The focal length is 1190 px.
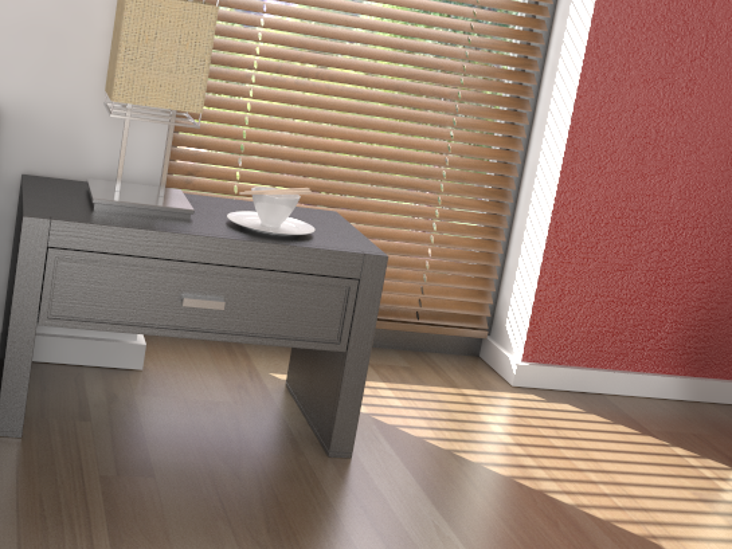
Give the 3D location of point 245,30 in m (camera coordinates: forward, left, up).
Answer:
(2.86, 0.29, 0.60)

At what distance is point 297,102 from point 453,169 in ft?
1.53

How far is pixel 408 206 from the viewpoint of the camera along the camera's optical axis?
3.11 metres

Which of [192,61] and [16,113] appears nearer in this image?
[192,61]

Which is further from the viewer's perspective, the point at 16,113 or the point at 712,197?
the point at 712,197

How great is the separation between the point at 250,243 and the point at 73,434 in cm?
50

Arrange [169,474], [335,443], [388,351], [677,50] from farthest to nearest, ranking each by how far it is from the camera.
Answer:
[388,351] > [677,50] > [335,443] > [169,474]

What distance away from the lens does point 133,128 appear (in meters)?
2.56

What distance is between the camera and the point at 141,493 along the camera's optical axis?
2096mm

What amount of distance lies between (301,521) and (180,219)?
24.8 inches

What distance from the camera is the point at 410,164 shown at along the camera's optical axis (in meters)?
3.08

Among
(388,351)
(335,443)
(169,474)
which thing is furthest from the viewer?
(388,351)

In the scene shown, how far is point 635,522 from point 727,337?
3.38 feet

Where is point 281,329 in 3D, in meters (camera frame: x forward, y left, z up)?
(2.32, 0.16, -0.11)

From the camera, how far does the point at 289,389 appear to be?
2.74m

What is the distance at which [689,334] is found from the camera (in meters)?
3.22

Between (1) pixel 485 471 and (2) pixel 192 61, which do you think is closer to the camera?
(2) pixel 192 61

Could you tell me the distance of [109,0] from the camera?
247 centimetres

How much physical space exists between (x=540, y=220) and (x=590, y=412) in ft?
1.62

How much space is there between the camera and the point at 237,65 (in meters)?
2.86

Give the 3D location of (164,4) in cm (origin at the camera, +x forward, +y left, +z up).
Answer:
(222, 38, 51)

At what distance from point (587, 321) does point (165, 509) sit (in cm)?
144

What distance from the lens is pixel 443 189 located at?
3105mm
